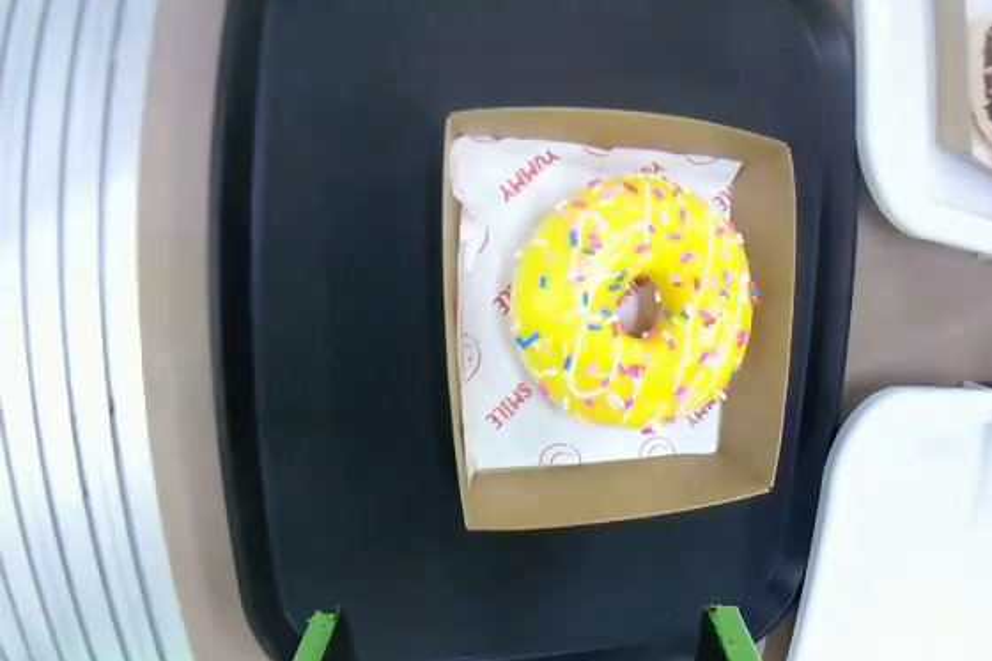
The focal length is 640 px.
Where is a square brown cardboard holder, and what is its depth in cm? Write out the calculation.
Position in the image: (509, 498)
Edge pixels: (618, 112), (618, 520)
Size in the image = 520 - 112 = 408 px
Real size ≈ 15.0 cm
Distance from the camera = focal length · real size / size in the image = 640 · 15.0 / 408 = 23.5 cm
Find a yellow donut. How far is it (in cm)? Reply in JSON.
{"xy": [631, 231], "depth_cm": 20.3}
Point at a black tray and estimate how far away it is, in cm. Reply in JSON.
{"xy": [344, 77], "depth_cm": 20.2}
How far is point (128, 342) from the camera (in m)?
0.31
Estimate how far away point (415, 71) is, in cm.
20.9
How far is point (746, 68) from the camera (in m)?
0.24
